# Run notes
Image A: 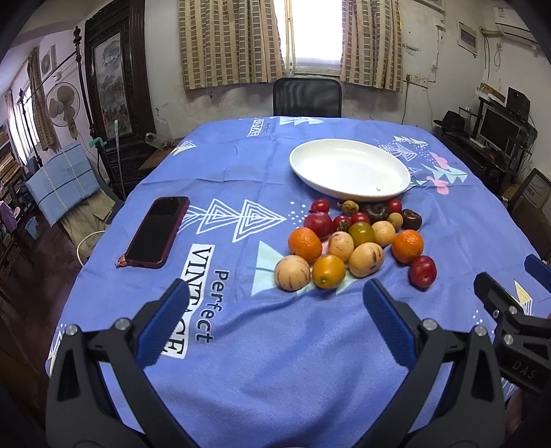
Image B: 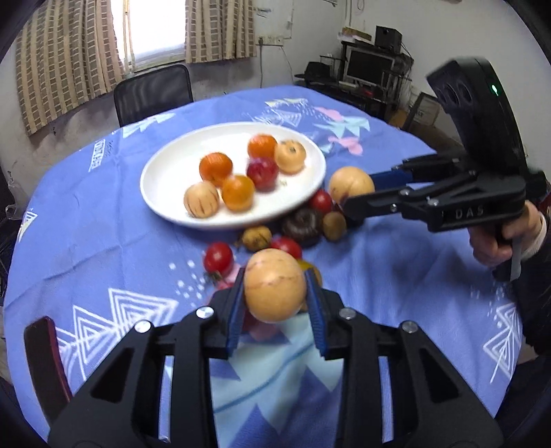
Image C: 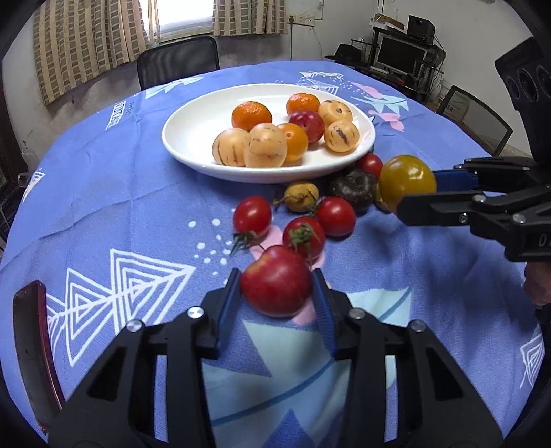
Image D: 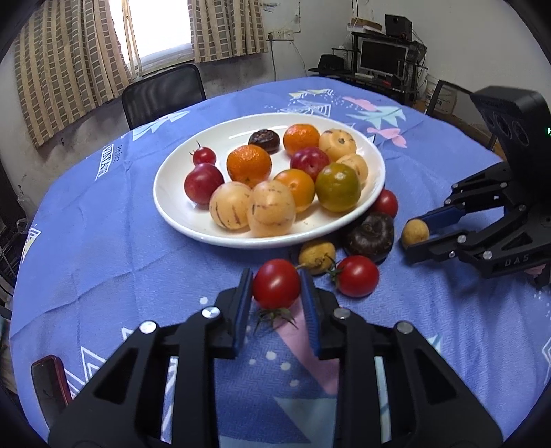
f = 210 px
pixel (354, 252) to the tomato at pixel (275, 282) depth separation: 38 mm
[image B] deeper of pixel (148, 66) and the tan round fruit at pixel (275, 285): pixel (148, 66)
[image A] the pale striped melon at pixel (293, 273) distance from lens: 221 mm
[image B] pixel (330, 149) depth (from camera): 362 mm
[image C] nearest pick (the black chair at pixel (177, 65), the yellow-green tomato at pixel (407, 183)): the yellow-green tomato
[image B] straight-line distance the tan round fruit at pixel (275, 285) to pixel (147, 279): 155 mm
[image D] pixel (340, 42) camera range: 1272 mm
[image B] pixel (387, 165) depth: 338 mm
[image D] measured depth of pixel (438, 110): 989 mm
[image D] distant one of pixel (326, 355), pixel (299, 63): pixel (299, 63)
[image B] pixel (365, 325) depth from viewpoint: 67 mm
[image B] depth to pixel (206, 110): 500 mm
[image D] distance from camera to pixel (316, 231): 138 mm
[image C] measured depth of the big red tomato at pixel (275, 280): 102 mm
